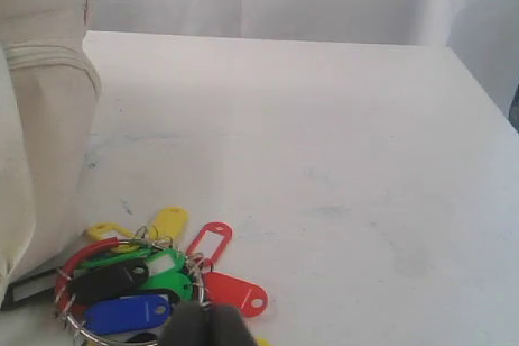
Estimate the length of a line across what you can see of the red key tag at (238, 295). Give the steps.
Physical size ≈ 4.0 cm
Opposite edges: (206, 285), (266, 305)
Size in the image = √((266 - 206)² + (305 - 285)²) = 63 px
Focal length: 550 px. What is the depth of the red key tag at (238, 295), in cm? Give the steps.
Depth = focal length × physical size / size in the image = 550 × 4.0 / 63 = 34.9 cm
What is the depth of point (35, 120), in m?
0.32
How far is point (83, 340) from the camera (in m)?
0.32
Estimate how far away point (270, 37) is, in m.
0.81
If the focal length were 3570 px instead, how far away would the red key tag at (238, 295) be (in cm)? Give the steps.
Depth = focal length × physical size / size in the image = 3570 × 4.0 / 63 = 226.7 cm
